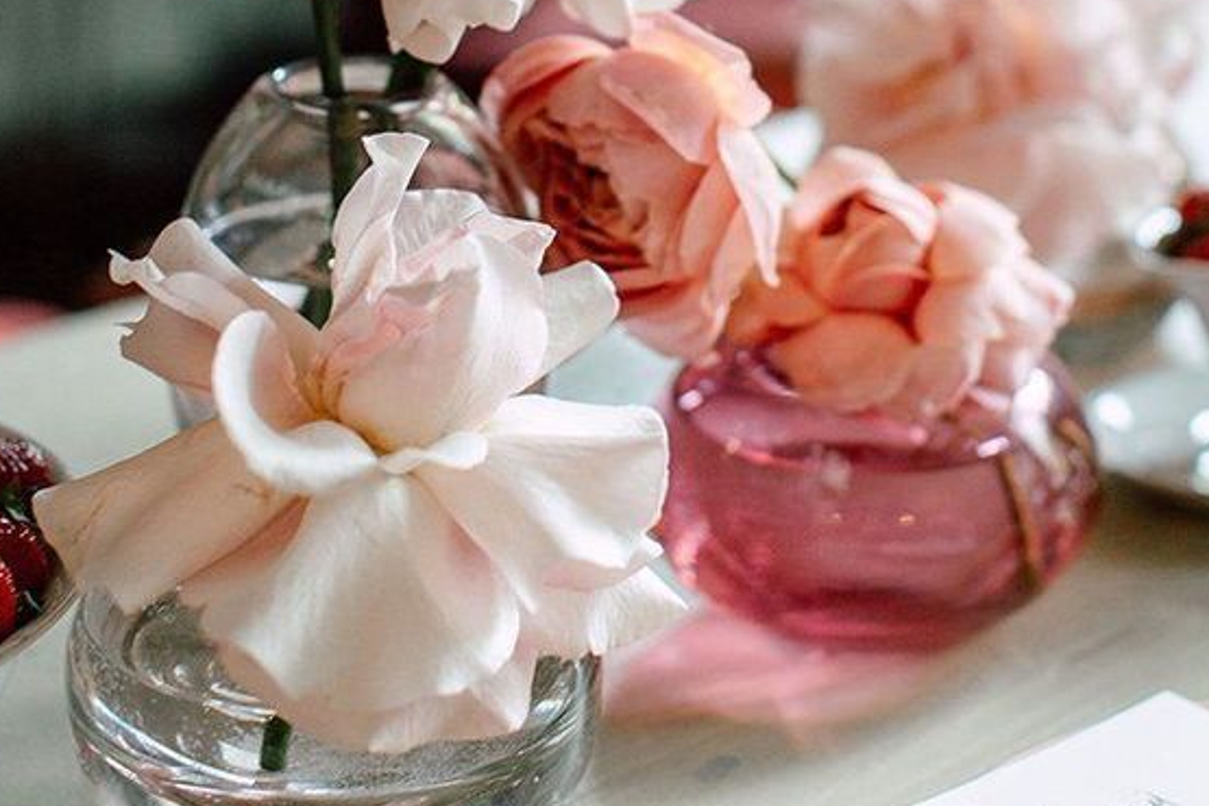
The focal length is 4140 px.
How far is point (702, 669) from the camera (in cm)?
95.7
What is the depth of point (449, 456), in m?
0.77
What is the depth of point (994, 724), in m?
0.93
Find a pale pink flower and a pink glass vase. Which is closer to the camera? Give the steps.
Pale pink flower: at (380, 473), depth: about 76.8 cm
Pink glass vase: at (872, 504), depth: about 94.0 cm
Compare the depths: 76.8 < 94.0
Closer: pale pink flower
